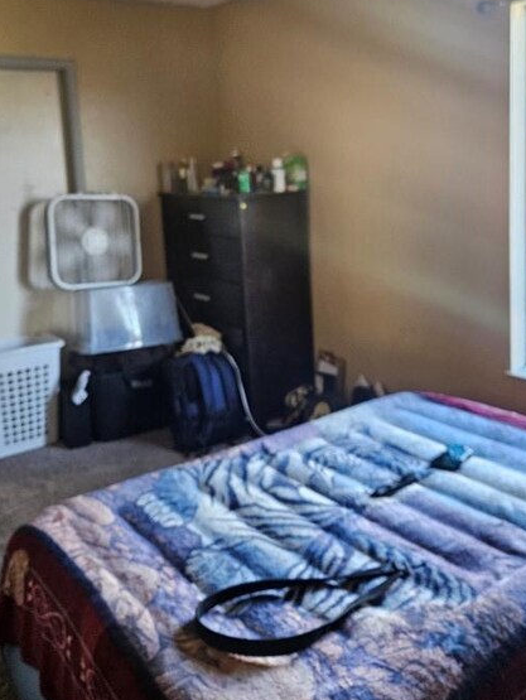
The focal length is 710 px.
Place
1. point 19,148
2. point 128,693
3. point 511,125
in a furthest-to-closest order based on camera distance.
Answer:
point 19,148
point 511,125
point 128,693

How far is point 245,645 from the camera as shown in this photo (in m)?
1.57

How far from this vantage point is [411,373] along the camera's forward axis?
3.47 meters

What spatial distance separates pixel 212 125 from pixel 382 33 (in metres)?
1.57

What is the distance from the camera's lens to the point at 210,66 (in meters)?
4.40

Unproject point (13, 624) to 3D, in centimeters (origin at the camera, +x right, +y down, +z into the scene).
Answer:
(-70, 77, 215)

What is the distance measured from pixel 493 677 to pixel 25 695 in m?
1.25

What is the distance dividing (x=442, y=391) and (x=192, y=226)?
1691 millimetres

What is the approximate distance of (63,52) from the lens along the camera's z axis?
388 centimetres

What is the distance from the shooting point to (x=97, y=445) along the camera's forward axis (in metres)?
3.93

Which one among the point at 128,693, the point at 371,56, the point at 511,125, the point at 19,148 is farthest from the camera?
the point at 19,148

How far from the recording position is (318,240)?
12.7 feet

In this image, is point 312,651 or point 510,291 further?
point 510,291

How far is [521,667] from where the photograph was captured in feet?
5.12

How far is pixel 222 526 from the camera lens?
6.88 feet

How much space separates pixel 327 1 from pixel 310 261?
137 centimetres

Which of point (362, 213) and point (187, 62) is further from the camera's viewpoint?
point (187, 62)

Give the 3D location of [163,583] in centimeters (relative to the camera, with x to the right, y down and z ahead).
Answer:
(-24, 57, 184)

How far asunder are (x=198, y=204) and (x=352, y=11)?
1.31 m

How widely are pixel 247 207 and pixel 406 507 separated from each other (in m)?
2.00

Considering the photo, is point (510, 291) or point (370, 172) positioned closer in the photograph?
point (510, 291)

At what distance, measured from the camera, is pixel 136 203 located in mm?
4288

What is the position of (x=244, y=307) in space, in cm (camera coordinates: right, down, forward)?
(-10, -23, 377)
